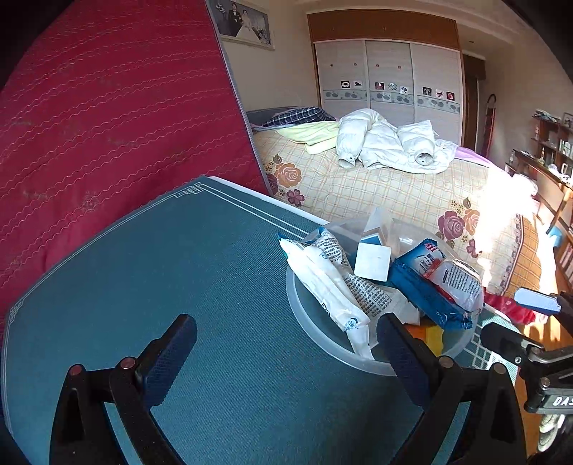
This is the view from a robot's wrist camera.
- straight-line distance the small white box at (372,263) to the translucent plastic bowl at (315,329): 75 millimeters.
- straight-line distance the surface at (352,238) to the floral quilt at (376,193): 684 millimeters.
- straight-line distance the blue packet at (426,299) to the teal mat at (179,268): 315 millimeters.
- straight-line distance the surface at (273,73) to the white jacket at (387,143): 2007 millimeters.
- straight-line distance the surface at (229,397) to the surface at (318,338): 99 millimeters.
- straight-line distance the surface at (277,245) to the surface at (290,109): 2366 millimeters.
